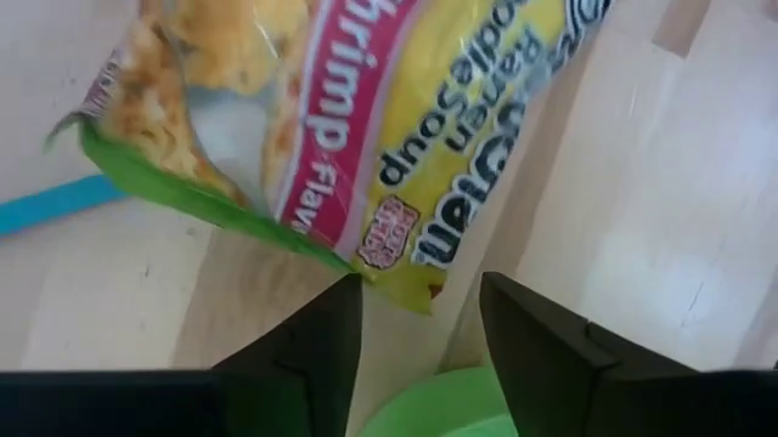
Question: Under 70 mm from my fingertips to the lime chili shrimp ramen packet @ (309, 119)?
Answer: yep

